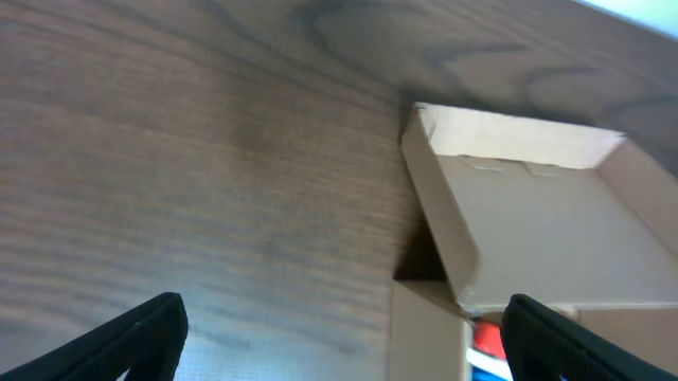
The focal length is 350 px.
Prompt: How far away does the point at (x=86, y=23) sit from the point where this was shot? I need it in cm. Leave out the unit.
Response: 22.8

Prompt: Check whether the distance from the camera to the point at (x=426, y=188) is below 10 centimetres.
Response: No

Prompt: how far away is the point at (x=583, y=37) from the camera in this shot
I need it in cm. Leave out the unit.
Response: 33.7

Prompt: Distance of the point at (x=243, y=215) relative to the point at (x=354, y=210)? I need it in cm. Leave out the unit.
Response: 8.4

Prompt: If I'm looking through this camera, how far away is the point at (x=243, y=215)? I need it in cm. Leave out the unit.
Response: 24.9

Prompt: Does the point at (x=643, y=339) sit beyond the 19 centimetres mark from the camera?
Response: Yes

